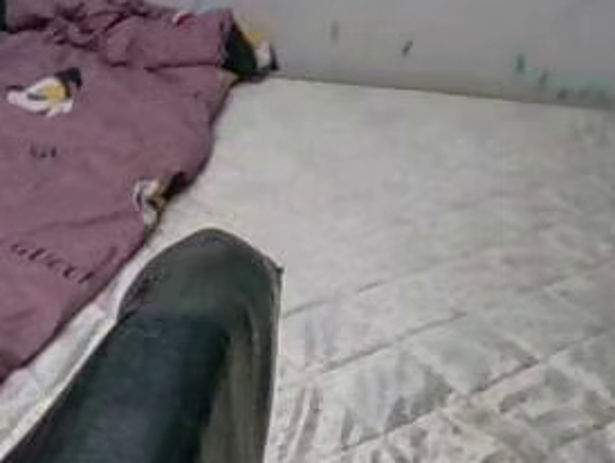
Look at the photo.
The surface at (x=254, y=277) is at a depth of 9 cm.
From the viewpoint, the surface at (x=528, y=423) is farther than the surface at (x=171, y=423) by approximately 68 cm.
The vector from the surface at (x=171, y=423) to the surface at (x=528, y=423) has a length of 73 cm.
Of the surface at (x=575, y=100) and the surface at (x=586, y=407), the camera is closer to the surface at (x=586, y=407).
The camera depth at the surface at (x=591, y=234) is 105 cm.
The surface at (x=108, y=241) lies at roughly 99 cm from the camera.
